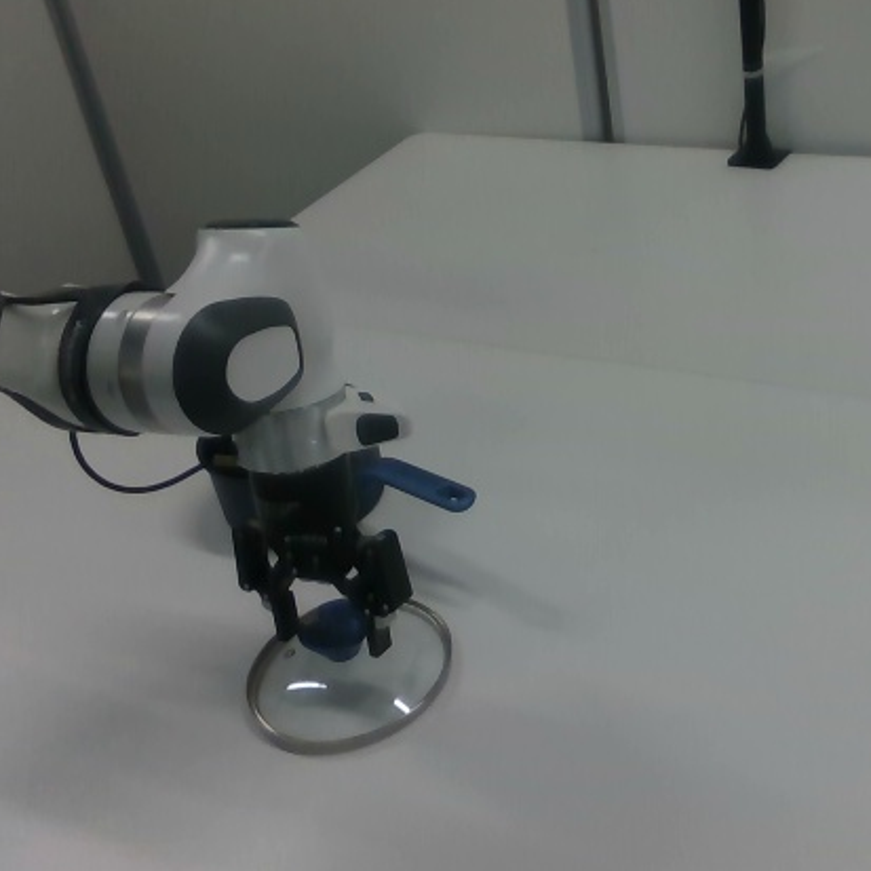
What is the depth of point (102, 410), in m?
0.848
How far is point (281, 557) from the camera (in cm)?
99.3
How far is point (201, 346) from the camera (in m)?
0.814
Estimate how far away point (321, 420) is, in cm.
93.1
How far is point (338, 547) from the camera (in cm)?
97.3
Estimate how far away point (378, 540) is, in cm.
96.4
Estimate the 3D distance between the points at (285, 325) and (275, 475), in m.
0.146
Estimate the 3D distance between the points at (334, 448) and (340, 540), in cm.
7.7
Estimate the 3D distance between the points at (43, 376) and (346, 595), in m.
0.276
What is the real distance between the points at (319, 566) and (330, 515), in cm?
4.5
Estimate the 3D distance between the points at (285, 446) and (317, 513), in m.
0.061
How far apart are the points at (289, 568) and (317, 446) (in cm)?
12.3
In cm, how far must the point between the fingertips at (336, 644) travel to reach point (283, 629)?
4.6
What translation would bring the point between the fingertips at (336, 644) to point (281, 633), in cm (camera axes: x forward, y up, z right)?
0.8, 0.7, -4.6
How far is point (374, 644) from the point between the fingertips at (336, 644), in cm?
5.1
